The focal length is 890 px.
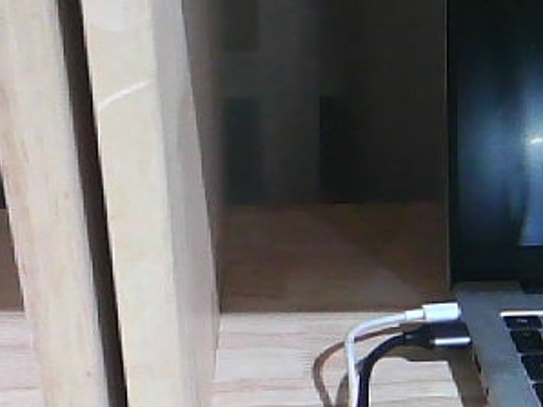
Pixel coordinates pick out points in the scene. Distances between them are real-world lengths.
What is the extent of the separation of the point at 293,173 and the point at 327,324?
8.84 inches

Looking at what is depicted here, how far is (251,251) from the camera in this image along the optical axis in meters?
0.514

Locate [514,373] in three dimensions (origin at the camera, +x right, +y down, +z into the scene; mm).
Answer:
(103, 72, 378)

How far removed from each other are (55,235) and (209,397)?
0.508ft

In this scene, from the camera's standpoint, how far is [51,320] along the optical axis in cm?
25.1

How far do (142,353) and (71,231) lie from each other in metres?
0.045

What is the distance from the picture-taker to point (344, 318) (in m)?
0.444

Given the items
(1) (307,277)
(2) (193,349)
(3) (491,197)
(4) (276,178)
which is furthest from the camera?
(4) (276,178)

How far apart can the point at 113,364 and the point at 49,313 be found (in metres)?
0.028

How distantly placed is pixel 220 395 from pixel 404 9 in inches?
12.43

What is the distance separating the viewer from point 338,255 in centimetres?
50.6

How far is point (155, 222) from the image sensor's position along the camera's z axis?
24.5 cm

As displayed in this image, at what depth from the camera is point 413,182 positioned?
0.641 meters

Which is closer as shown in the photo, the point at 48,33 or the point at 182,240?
the point at 48,33

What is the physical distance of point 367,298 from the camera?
460 mm

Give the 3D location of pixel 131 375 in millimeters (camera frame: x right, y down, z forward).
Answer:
(-42, 51, 264)

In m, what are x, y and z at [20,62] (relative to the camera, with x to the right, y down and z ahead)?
(-0.061, -0.034, 0.223)

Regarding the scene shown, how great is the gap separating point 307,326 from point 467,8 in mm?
172

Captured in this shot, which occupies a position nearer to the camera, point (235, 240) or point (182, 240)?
point (182, 240)

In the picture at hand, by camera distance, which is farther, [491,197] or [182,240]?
[491,197]

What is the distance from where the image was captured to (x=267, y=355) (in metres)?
0.417

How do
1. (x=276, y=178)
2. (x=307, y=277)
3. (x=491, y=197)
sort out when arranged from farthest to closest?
(x=276, y=178), (x=307, y=277), (x=491, y=197)

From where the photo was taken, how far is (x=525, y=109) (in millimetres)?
440
